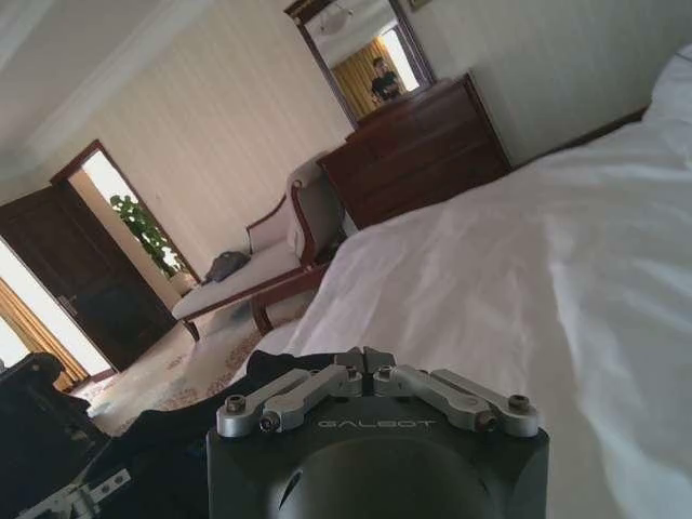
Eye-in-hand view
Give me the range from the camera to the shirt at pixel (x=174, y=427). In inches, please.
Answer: 13.5 inches
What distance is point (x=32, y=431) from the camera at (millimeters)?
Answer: 2655 millimeters
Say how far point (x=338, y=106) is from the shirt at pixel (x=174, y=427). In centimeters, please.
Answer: 324.1 centimeters
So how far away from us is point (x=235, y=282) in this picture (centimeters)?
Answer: 355.3 centimeters
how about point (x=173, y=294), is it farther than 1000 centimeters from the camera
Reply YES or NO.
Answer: NO
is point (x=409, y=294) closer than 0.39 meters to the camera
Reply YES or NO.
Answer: NO
